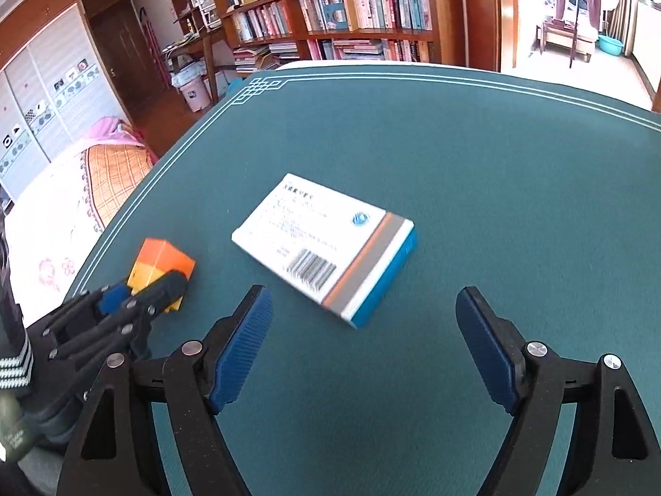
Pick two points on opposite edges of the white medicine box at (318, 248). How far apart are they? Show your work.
Real size ≈ 6.2 cm
Endpoints: (293, 287), (352, 197)
Size in the image = √((352 - 293)² + (287 - 197)²) = 108 px
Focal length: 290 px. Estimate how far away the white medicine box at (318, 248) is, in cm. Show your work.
Distance = focal length · real size / size in the image = 290 · 6.2 / 108 = 16.6 cm
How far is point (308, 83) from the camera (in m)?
0.349
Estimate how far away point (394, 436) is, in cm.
10.4
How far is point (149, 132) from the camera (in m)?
2.470
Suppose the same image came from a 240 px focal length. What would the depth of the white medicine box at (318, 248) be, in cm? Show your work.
Distance = focal length · real size / size in the image = 240 · 6.2 / 108 = 13.8 cm
